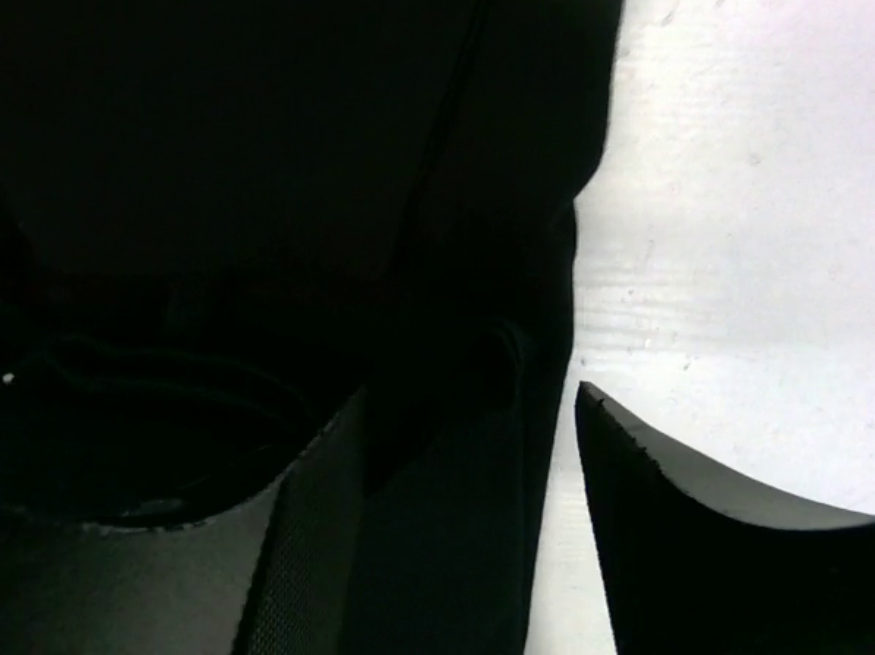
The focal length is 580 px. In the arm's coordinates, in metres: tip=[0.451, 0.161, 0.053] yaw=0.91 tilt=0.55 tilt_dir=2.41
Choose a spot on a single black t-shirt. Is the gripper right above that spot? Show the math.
Single black t-shirt: at (293, 129)
Spot straight below the gripper: (472, 349)
Gap right in the picture ~ -0.045 m
Gap up in the picture ~ 0.063 m
Picture right, in the arm's axes = (cos(yaw), sin(yaw)) = (cos(0.91), sin(0.91)) = (0.614, 0.790)
Picture up, in the arm's axes = (-sin(yaw), cos(yaw)) = (-0.790, 0.614)
Move = gap right * picture right + gap up * picture up = -0.045 * (0.614, 0.790) + 0.063 * (-0.790, 0.614) = (-0.077, 0.003) m
New position = tip + move = (0.451, 0.161) + (-0.077, 0.003) = (0.374, 0.164) m
Length of the move = sqrt((-0.077)**2 + 0.003**2) = 0.077 m
Lined up (within 0.02 m)? 0.077 >= 0.02, so no
